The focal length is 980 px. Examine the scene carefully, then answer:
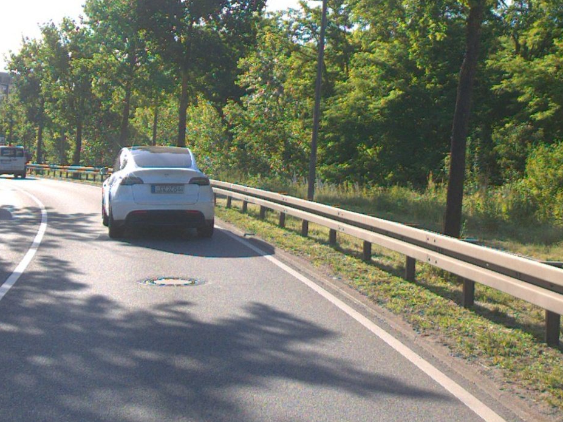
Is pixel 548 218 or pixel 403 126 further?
pixel 403 126

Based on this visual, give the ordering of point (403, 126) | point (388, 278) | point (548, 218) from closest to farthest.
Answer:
point (388, 278) < point (548, 218) < point (403, 126)

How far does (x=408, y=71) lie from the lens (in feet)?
141

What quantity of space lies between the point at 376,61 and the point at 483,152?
821cm

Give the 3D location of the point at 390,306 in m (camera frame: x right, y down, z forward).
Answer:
(1.06, 0.90, 9.81)

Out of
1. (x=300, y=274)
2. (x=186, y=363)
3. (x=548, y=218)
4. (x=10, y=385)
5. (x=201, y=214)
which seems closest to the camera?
(x=10, y=385)

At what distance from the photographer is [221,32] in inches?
1391

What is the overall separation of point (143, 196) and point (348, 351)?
30.9 ft

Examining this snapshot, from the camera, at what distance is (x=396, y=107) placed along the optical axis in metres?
41.4

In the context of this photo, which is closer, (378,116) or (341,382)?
(341,382)

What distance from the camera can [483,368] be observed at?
7.12m

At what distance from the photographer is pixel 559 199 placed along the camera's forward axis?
1050 inches

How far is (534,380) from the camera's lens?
6.63 m

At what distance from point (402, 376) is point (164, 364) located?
1694 mm

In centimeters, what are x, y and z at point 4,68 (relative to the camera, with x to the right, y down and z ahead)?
(-1975, -968, 6869)

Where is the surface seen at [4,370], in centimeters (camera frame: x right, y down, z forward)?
(-196, 108, 692)

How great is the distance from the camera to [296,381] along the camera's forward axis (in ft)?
22.3

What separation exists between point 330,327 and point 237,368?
1.89 metres

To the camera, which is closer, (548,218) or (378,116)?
(548,218)

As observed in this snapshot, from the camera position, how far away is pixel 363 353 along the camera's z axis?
7.73 meters

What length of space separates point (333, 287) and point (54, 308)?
3417 millimetres

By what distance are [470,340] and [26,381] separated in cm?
345

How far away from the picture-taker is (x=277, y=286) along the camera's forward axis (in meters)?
11.7
